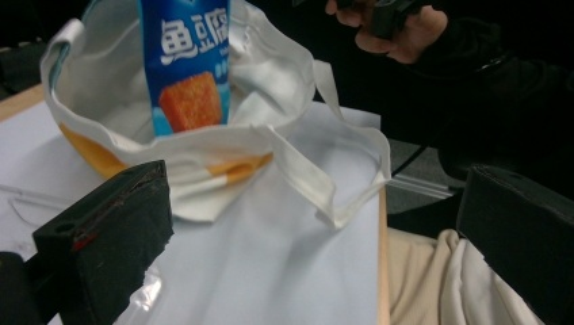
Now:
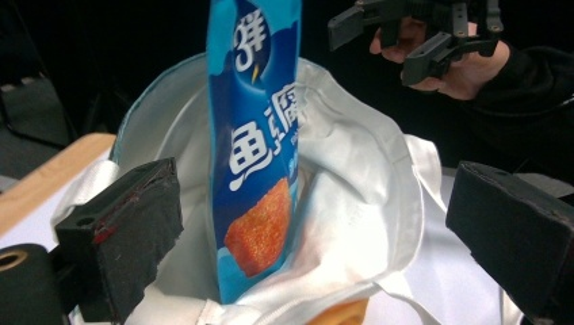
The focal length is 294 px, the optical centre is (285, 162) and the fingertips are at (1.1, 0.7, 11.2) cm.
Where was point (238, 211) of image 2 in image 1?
[169, 81]
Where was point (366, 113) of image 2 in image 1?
[291, 47]
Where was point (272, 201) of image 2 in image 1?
[199, 85]
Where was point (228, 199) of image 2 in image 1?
[159, 69]
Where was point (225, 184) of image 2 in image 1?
[156, 57]
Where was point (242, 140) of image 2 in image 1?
[172, 32]
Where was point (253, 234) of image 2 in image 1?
[183, 107]
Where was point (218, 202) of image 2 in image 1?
[150, 67]
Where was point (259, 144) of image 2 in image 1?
[186, 38]
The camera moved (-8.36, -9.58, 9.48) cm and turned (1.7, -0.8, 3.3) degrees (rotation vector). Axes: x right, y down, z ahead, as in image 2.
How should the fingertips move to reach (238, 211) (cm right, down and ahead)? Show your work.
In image 1: (169, 81)
Lens distortion: small
With the camera's turn undone = (169, 81) rotated by (-1.7, 0.8, -3.3) degrees = (170, 97)
Parallax in y = 97 - 211 = -114 px
Pixels from centre = 97 - 162 = -65 px
Depth = (focal length * move down - pixels from centre * move ahead) / parallax = (294 * (-9.58) - (-65) * 9.48) / (-114) = (-2816.52 - (-616.2)) / (-114) = -2200.32 / (-114) = 19.3 cm
Right of the camera = (x - centre x) * depth / focal length = (238 - 285) * 19.3 / 294 = -3.1 cm
Down from the camera = (y - centre y) * depth / focal length = (211 - 162) * 19.3 / 294 = 3.2 cm
Offset = (right, down, depth) - fingertips = (-3.1, 3.2, 19.3) - (1.1, 0.7, 11.2) = (-4.2, 2.5, 8.1) cm
Between the fingers? no
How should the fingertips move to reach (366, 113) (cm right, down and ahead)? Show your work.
In image 1: (291, 47)
Lens distortion: small
With the camera's turn undone = (291, 47) rotated by (-1.7, 0.8, -3.3) degrees = (289, 57)
Parallax in x = 289 - 366 = -77 px
Pixels from centre = 289 - 285 = 4 px
Depth = (focal length * move right - pixels from centre * move ahead) / parallax = (294 * (-8.36) - 4 * 9.48) / (-77) = (-2457.84 - 37.92) / (-77) = -2495.76 / (-77) = 32.4 cm
Right of the camera = (x - centre x) * depth / focal length = (366 - 285) * 32.4 / 294 = 8.9 cm
Down from the camera = (y - centre y) * depth / focal length = (113 - 162) * 32.4 / 294 = -5.4 cm
Offset = (right, down, depth) - fingertips = (8.9, -5.4, 32.4) - (1.1, 0.7, 11.2) = (7.8, -6.1, 21.2) cm
Between the fingers? no
